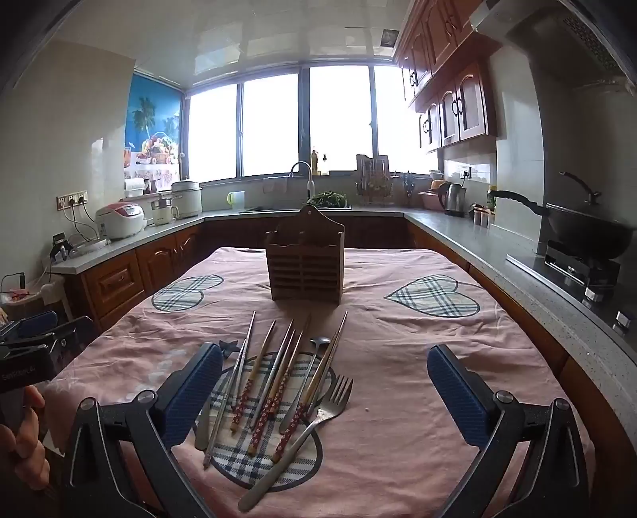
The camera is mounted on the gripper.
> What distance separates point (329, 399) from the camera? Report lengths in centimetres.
24.6 cm.
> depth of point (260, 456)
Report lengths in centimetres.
17.0 cm.
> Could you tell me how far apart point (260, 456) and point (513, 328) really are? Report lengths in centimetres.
45.8 cm.
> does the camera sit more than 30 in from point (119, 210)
Yes.
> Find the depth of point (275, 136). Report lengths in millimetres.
2138 mm.
